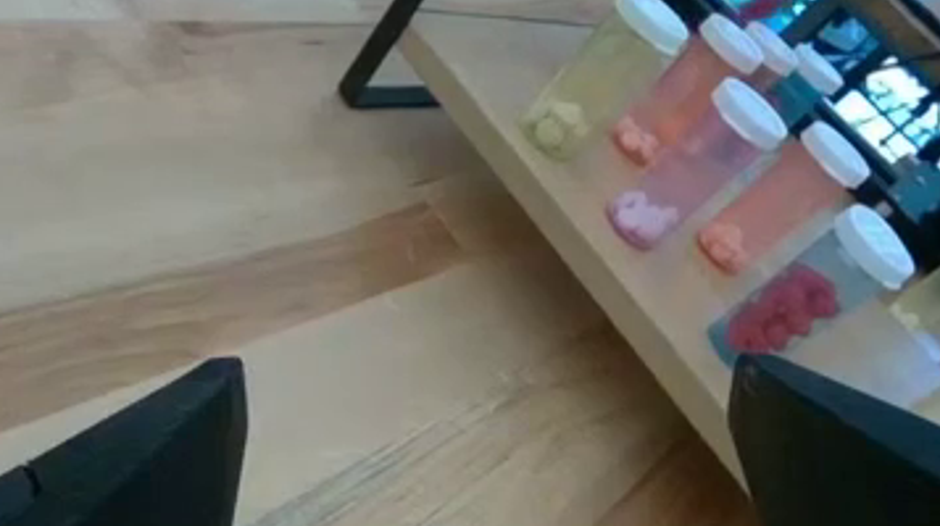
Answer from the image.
If the white cap @ (867, 238) were pushed directly away from the pale yellow bottle @ (641, 38), would it move to the left or right in the image?
1. left
2. right
2
If a cloth were dragged sideways across the view toward the right, which would be the final one it met, the white cap @ (867, 238) or the pale yellow bottle @ (641, 38)?
1. the pale yellow bottle
2. the white cap
2
Would the horizontal pixel coordinate of the centre be smaller than that of the pink bottle @ (733, 132)?
1. yes
2. no
1
